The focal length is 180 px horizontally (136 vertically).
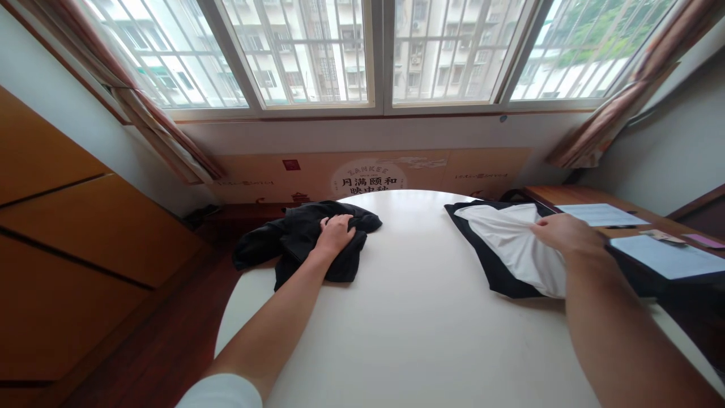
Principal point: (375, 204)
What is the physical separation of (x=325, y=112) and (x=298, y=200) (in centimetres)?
88.3

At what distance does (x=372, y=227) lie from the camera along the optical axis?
514 millimetres

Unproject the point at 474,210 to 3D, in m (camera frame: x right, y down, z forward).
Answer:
(0.282, 0.022, 0.515)

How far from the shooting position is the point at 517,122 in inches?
45.55

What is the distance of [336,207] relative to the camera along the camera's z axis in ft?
1.723

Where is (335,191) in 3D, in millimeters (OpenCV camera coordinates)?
(-325, -146, 1464)

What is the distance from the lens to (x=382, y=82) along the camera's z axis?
1003 mm

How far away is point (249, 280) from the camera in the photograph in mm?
376

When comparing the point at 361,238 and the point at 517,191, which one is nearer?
the point at 361,238

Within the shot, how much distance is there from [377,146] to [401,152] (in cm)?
17.9

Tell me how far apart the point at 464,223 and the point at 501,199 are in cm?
127.6

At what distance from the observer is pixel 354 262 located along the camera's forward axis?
1.322 ft

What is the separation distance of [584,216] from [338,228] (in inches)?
50.00

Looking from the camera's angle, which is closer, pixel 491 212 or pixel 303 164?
pixel 491 212

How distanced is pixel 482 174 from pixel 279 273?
61.25 inches

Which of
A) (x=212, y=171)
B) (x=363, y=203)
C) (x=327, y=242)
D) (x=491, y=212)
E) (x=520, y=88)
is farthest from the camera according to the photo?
(x=520, y=88)

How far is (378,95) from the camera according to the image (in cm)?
104.3

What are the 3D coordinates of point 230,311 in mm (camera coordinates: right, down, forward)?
(-259, 253, 322)

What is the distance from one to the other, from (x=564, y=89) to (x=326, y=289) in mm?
2276

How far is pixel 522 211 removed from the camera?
1.548 ft

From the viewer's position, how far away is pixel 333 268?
37.5 centimetres

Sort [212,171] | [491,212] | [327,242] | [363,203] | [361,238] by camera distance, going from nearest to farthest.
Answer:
[327,242] → [361,238] → [491,212] → [363,203] → [212,171]

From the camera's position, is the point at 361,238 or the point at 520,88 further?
the point at 520,88
